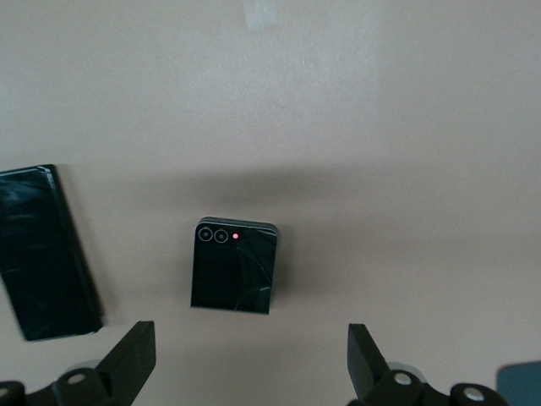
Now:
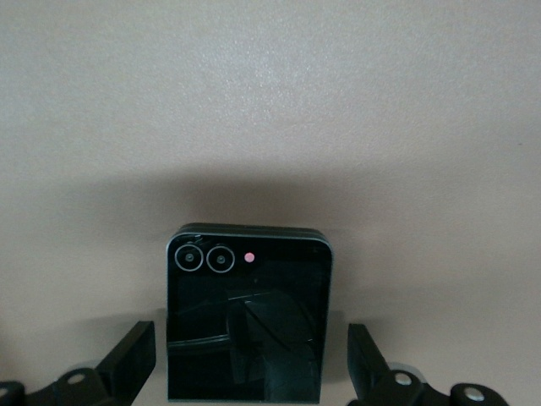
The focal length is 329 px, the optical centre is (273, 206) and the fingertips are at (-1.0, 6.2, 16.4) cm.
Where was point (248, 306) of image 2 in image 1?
[233, 259]
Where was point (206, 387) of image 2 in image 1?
[211, 300]
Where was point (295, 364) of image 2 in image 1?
[256, 291]
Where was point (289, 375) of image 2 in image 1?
[252, 298]
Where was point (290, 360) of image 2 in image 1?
[254, 289]
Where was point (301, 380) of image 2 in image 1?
[259, 301]
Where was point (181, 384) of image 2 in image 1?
[198, 298]
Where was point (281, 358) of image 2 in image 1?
[249, 288]
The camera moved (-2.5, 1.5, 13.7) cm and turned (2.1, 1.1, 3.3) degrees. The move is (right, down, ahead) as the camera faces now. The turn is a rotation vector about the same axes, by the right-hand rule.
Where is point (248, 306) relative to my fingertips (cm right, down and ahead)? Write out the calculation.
Same point in image 1: (233, 259)
Lens distortion: small
With the camera's turn undone = (233, 259) rotated by (-2.1, -1.1, -3.3) degrees = (230, 274)
Disparity in y = 274 - 306 = -32 px
Pixels from centre = 274 - 206 = 68 px
Depth = (focal length * move down - pixels from centre * move ahead) / disparity = (329 * 1.5 - 68 * 13.7) / (-32) = (493.5 - 931.6) / (-32) = -438.1 / (-32) = 13.7 cm
Right of the camera = (x - centre x) * depth / focal length = (248 - 273) * 13.7 / 329 = -1.0 cm
Down from the camera = (y - centre y) * depth / focal length = (306 - 206) * 13.7 / 329 = 4.2 cm
From the fingertips = (right, down, depth) - fingertips = (-1.0, 4.2, 13.7) - (-1.0, 6.2, 16.4) = (0.0, -2.0, -2.7) cm
If I closed now, would that point be between the fingertips? no
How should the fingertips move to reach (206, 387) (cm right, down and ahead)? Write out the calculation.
Same point in image 1: (211, 300)
Lens distortion: small
With the camera's turn undone = (211, 300) rotated by (-2.1, -1.1, -3.3) degrees = (210, 317)
Disparity in y = 317 - 387 = -70 px
Pixels from centre = 317 - 206 = 111 px
Depth = (focal length * move down - pixels from centre * move ahead) / disparity = (329 * 1.5 - 111 * 13.7) / (-70) = (493.5 - 1520.7) / (-70) = -1027.2 / (-70) = 14.7 cm
Right of the camera = (x - centre x) * depth / focal length = (206 - 273) * 14.7 / 329 = -3.0 cm
Down from the camera = (y - centre y) * depth / focal length = (387 - 206) * 14.7 / 329 = 8.1 cm
From the fingertips = (right, down, depth) - fingertips = (-3.0, 8.1, 14.7) - (-1.0, 6.2, 16.4) = (-2.0, 1.9, -1.7) cm
If I closed now, would that point be between the fingertips? maybe
